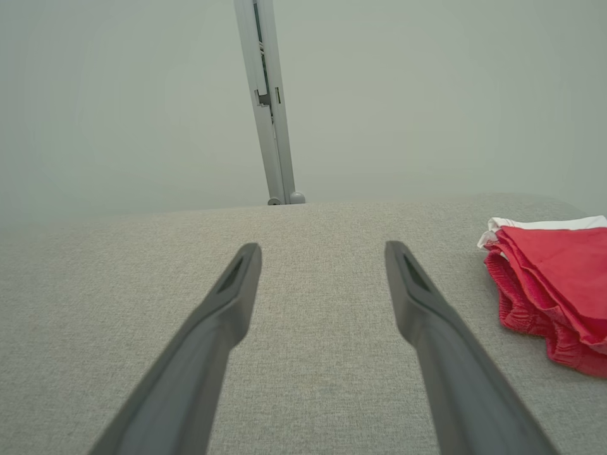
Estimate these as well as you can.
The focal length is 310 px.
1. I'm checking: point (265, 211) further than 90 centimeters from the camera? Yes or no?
no
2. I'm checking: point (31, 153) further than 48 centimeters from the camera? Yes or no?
yes
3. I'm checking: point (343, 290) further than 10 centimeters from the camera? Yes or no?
yes
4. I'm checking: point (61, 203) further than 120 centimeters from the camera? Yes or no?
no
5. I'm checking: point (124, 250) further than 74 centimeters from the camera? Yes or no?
no
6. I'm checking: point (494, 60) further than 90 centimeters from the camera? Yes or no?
no
